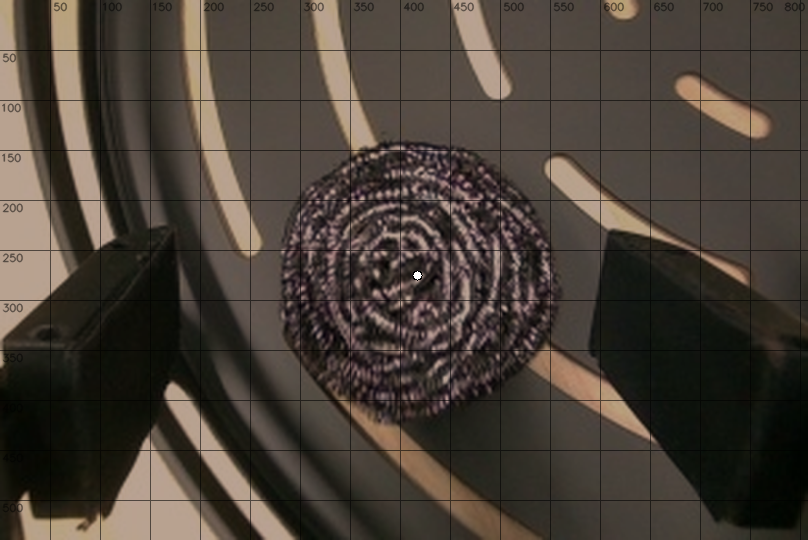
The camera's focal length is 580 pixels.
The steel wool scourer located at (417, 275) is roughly 5.7 cm across.
